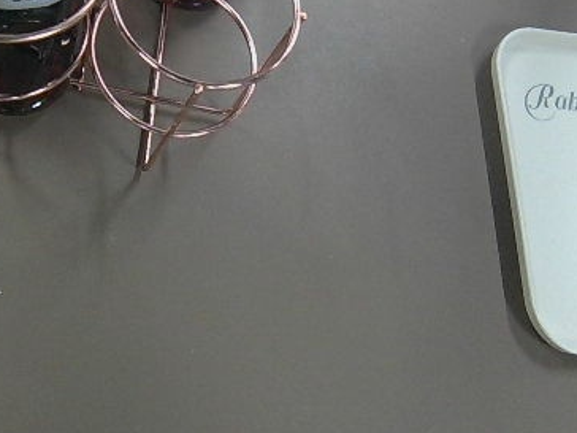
Q: Measure the point at (376, 192) to the point at (195, 432), straight line. Use centimetres. Tell me briefly.
A: My estimate is 18.1 cm.
Q: Find the depth of the point at (363, 300). Use centimetres. Tell me briefly.
A: Close to 44.0 cm.
Q: I'd like the distance from the camera to the point at (376, 192). Use centimetres. Tell me briefly.
A: Its depth is about 46.1 cm.
Q: Say the depth of the point at (397, 140). Use centimetres. Tell me briefly.
A: 47.6 cm.
